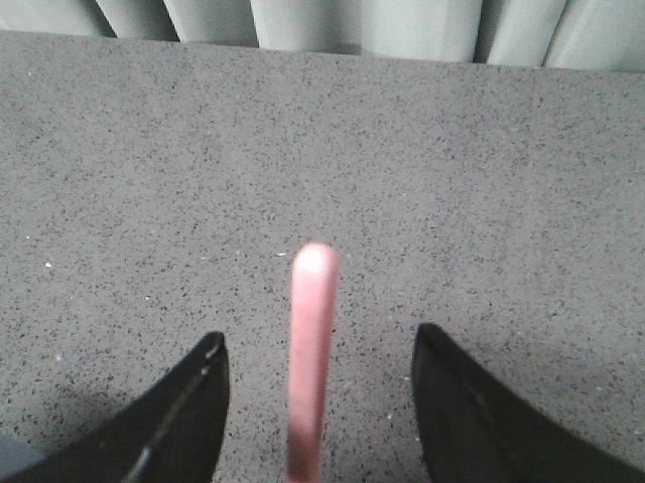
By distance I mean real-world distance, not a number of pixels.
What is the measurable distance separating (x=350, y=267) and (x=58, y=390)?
0.190 metres

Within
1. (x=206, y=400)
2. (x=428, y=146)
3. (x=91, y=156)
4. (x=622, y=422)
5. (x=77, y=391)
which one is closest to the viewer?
(x=206, y=400)

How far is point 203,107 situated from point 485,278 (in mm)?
260

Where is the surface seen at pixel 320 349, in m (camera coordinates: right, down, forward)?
(0.000, 0.023, 0.096)

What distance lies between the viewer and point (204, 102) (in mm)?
415

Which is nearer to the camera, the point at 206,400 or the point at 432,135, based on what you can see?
the point at 206,400

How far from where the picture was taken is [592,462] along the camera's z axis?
0.063 m

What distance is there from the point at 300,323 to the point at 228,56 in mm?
395

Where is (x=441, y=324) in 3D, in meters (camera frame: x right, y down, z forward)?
(0.072, 0.056, 0.294)

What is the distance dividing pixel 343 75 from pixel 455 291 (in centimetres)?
20.9

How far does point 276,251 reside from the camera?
0.332 metres

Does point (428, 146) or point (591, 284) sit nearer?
point (591, 284)

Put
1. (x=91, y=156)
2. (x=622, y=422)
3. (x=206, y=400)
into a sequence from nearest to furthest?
1. (x=206, y=400)
2. (x=622, y=422)
3. (x=91, y=156)

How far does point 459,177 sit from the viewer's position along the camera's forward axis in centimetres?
34.8

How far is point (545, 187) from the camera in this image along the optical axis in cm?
33.7

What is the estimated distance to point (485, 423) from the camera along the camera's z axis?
0.074 m

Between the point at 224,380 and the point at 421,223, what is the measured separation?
248mm

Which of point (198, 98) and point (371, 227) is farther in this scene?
point (198, 98)

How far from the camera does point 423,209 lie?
33.8 cm

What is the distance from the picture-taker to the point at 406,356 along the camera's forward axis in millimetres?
286

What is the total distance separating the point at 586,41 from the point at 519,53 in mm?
46

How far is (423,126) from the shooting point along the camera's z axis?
0.376 metres

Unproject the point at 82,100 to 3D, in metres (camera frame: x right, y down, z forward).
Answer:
(-0.204, -0.112, 0.431)
